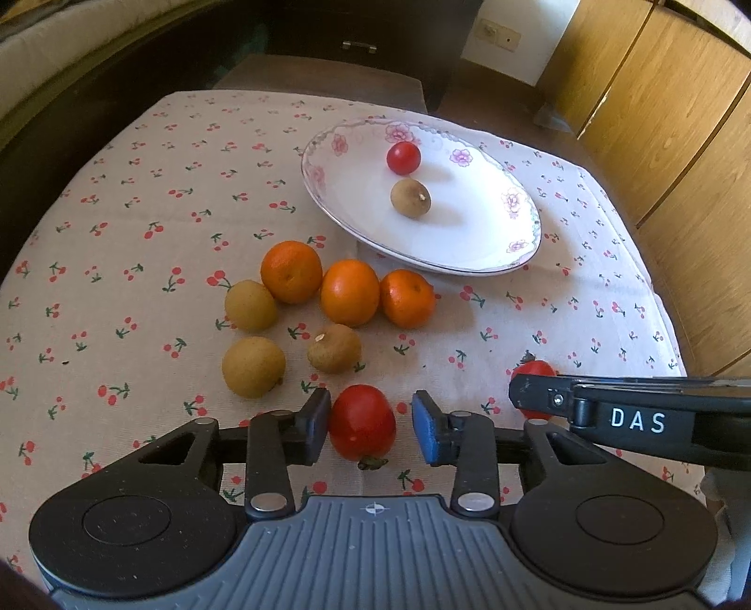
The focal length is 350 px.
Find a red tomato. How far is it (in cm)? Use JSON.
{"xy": [361, 422], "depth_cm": 13.4}
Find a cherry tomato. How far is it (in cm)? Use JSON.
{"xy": [403, 157], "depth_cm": 26.0}
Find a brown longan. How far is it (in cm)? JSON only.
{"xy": [410, 197], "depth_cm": 23.0}
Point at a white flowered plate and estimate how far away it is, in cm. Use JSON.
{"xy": [366, 220], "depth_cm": 23.6}
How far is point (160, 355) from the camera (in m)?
0.157
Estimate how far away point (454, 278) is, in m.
0.231
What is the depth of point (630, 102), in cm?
63.2
